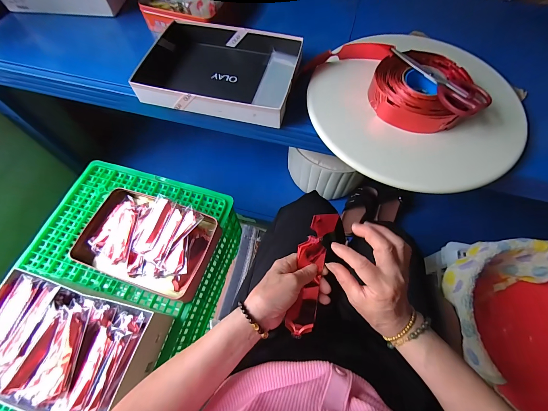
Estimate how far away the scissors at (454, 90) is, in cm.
48.2
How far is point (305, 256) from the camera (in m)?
0.341
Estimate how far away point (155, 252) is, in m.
0.605
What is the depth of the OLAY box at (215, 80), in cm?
56.4
